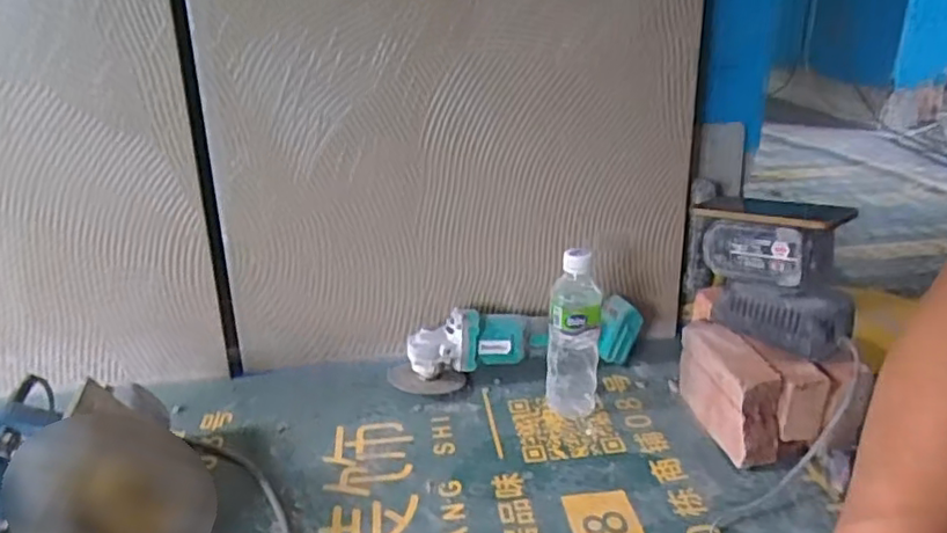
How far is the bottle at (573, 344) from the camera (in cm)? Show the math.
Edge pixels: (579, 248), (571, 420)
Actual size ≈ 20.2 cm
Size in pixels = √((579 - 571)² + (420 - 248)²) = 172 px
Focal length ≈ 690 px
Depth = focal length · actual size / size in pixels = 690 · 20.2 / 172 = 81.0 cm
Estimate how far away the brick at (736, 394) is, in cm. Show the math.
Edge pixels: (683, 330), (779, 445)
Actual size ≈ 16.9 cm
Size in pixels = √((779 - 683)² + (445 - 330)²) = 150 px
Depth = focal length · actual size / size in pixels = 690 · 16.9 / 150 = 77.7 cm
